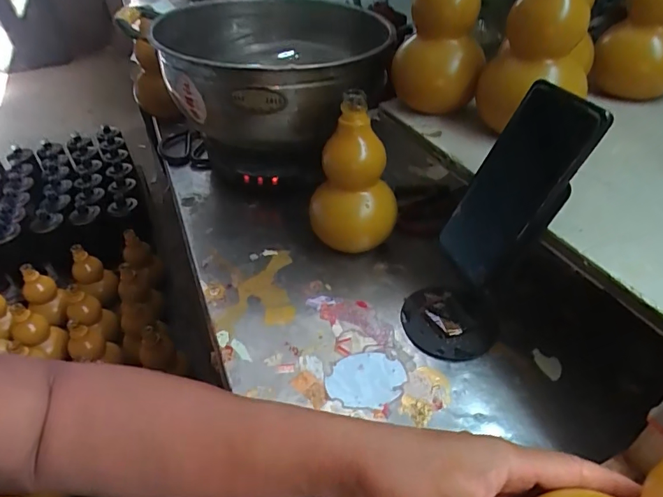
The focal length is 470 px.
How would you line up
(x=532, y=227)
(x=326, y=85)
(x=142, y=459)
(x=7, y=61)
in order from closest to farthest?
(x=142, y=459)
(x=532, y=227)
(x=326, y=85)
(x=7, y=61)

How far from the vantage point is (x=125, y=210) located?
1171 millimetres

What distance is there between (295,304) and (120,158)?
1060 millimetres

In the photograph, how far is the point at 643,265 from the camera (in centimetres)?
34.4

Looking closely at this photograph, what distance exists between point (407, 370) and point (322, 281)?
13.6cm

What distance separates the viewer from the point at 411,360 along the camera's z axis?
43.1 centimetres

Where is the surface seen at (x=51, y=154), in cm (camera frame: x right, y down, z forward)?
(-80.1, -26.9, 133.6)

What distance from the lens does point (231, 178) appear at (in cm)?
60.6

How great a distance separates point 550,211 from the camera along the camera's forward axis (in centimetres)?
36.7

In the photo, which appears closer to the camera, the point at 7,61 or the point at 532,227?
the point at 532,227

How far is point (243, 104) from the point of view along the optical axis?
20.81 inches

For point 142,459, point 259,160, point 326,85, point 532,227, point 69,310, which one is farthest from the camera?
point 69,310

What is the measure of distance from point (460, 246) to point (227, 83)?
310mm

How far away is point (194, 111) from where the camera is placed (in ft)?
1.789

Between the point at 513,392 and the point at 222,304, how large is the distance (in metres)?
0.292

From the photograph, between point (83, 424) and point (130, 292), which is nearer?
point (83, 424)

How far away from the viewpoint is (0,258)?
1.119 metres

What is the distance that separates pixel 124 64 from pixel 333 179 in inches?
64.38

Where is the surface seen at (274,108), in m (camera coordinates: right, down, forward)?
(-0.063, -0.155, 0.515)

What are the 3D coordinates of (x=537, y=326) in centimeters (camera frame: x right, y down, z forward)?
(19.5, 7.4, 44.3)

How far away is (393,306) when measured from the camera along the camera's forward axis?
0.480m

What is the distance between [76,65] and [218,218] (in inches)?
77.78

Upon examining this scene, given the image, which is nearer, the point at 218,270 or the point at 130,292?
the point at 218,270
